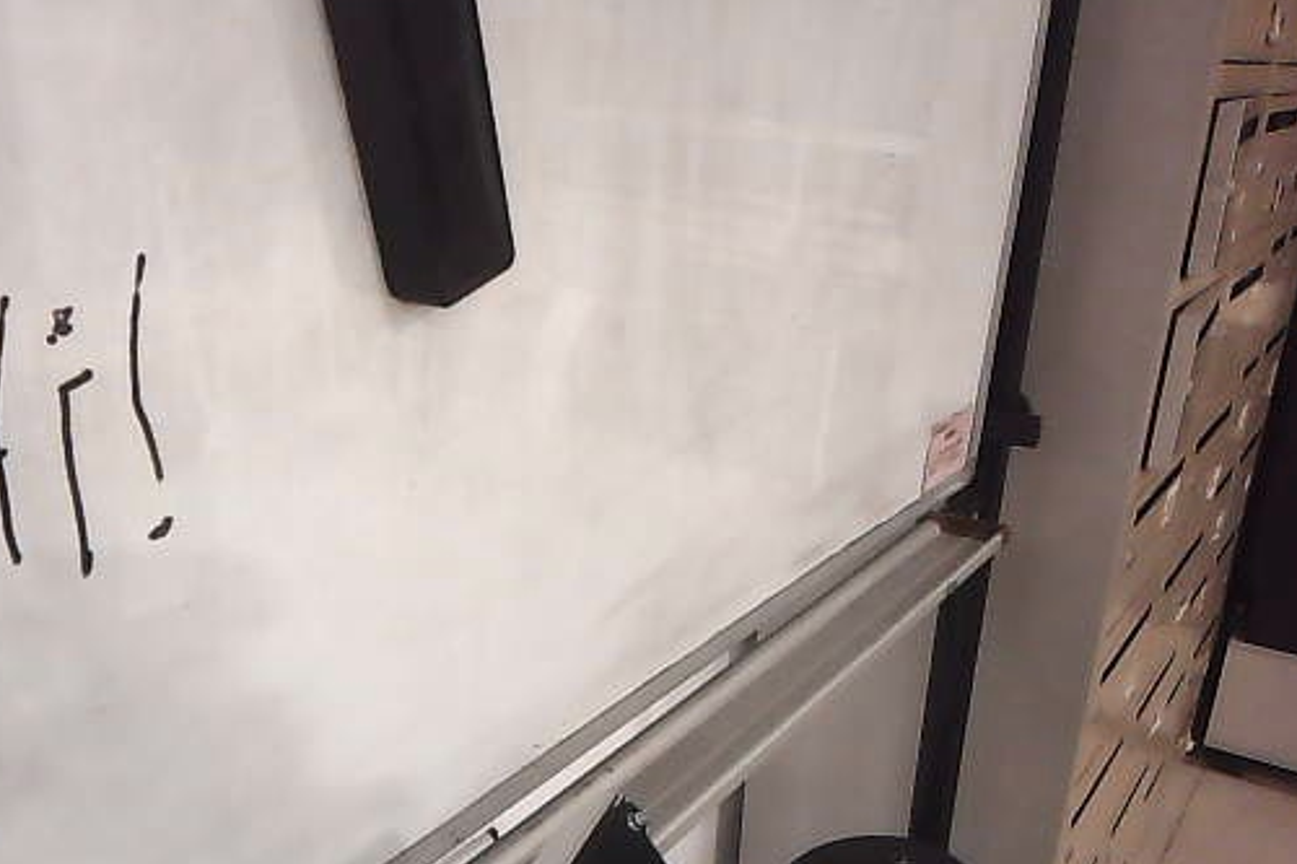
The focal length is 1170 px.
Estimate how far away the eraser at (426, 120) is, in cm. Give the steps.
Actual size ≈ 5.2 cm
Endpoints: (351, 132), (492, 110)
Apparent size = √((492 − 351)² + (132 − 110)²) = 143 px
Depth = focal length × actual size / apparent size = 1170 × 5.2 / 143 = 42.5 cm
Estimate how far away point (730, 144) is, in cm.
63.5
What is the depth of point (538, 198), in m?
0.517
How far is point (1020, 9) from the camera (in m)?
0.947
